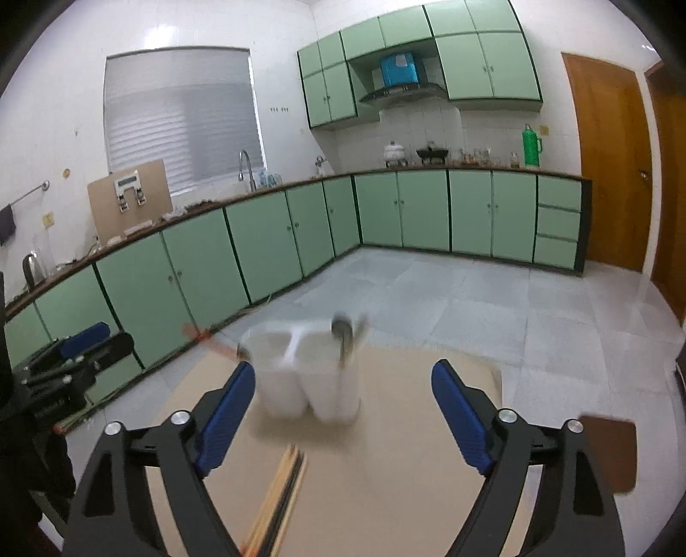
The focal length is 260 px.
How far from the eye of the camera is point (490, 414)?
76mm

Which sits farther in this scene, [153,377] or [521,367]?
[153,377]

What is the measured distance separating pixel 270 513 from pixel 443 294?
1.579 metres

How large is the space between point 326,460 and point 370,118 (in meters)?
2.865

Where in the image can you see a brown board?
(609,454)

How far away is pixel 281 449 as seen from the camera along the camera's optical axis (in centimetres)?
30.2

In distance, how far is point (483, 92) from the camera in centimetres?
136.0

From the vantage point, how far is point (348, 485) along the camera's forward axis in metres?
0.247

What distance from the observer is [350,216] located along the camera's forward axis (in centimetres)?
246.1

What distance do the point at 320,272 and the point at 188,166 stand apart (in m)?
1.439

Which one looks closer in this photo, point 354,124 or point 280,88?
point 280,88

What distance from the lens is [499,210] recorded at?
1.699 m

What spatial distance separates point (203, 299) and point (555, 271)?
2.545m

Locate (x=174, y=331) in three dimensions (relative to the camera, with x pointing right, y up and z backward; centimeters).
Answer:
(-100.5, -23.4, -132.8)

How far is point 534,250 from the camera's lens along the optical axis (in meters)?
1.636

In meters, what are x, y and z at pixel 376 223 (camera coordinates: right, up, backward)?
(0.318, 0.661, -2.480)

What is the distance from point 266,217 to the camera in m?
1.703

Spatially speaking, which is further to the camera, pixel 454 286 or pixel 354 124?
pixel 354 124
